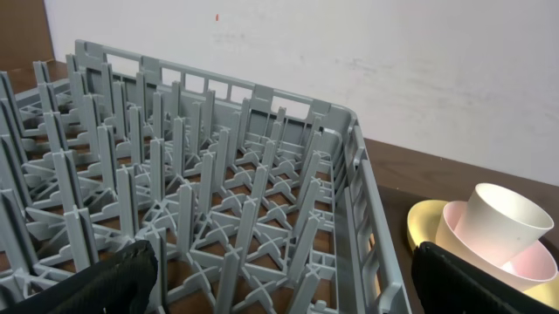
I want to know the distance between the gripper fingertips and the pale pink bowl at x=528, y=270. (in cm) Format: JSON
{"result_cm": 35.8}
